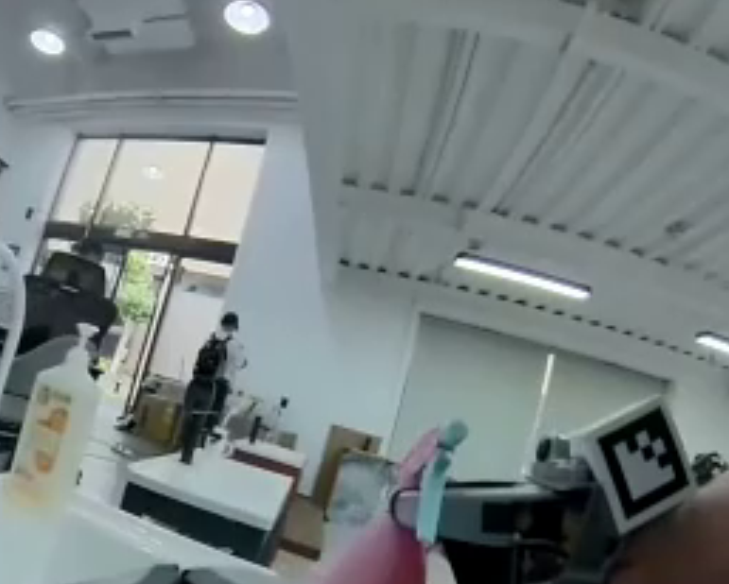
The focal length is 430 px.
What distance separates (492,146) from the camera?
112.68 inches

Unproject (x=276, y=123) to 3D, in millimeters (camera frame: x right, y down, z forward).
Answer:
(-1089, -2367, 5877)

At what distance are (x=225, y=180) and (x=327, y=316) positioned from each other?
2463 mm

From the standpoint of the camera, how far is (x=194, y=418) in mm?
1256

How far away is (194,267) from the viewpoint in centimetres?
543.6

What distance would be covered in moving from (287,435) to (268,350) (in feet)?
3.380

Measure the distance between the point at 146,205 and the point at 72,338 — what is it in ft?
16.159

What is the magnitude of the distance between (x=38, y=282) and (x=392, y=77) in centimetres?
214.5

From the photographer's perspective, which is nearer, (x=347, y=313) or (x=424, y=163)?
(x=424, y=163)

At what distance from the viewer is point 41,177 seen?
526.8cm

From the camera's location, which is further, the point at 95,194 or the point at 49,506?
the point at 95,194

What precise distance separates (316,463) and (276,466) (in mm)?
2665

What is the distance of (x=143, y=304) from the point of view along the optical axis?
17.051 feet

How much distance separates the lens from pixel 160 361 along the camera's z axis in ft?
16.444

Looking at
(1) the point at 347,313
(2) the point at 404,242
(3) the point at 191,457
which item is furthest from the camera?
(1) the point at 347,313

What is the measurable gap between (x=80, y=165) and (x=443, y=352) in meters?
5.921

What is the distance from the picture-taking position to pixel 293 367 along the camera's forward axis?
4962mm

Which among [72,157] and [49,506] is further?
[72,157]

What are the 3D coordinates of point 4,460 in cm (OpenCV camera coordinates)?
(-177.0, 84.4, 151.7)

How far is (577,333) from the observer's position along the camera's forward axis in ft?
18.328

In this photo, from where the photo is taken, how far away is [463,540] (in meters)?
0.272

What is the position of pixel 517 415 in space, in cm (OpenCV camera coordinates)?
(188.2, 139.7, 527.5)

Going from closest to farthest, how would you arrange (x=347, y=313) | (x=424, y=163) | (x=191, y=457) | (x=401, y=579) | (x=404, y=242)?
(x=401, y=579), (x=191, y=457), (x=424, y=163), (x=404, y=242), (x=347, y=313)
